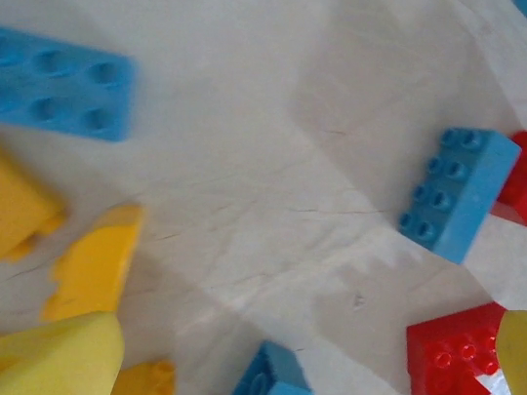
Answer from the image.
Operator: Scanning the photo from right to left, which object comes up first: the blue brick at pixel [265, 384] or the red brick at pixel [451, 362]?
Robot: the red brick
Operator: Suppose the red brick at pixel [451, 362] and the blue brick at pixel [265, 384] switched positions. On which side of the red brick at pixel [451, 362] would the blue brick at pixel [265, 384] then be, left or right?
Robot: right
